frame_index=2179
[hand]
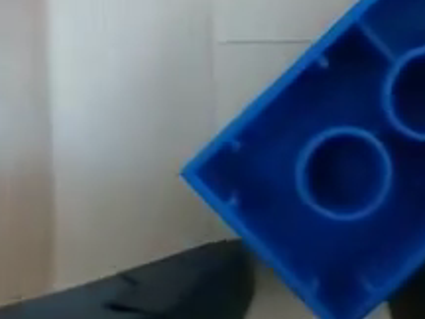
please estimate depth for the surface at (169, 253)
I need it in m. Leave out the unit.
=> 0.108
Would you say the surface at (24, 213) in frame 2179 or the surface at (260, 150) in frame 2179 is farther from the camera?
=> surface at (24, 213) in frame 2179
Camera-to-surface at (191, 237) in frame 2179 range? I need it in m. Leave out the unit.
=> 0.108
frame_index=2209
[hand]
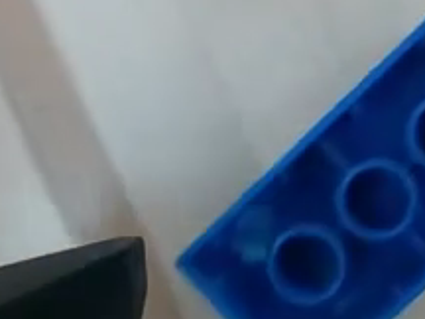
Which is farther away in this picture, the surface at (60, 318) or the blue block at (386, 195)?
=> blue block at (386, 195)
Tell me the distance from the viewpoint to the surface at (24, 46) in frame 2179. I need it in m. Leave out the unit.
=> 0.106
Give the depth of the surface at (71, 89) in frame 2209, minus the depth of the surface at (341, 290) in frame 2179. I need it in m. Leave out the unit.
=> 0.057
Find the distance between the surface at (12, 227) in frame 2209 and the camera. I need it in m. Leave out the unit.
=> 0.139
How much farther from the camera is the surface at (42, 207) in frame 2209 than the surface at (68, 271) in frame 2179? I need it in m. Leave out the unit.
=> 0.029
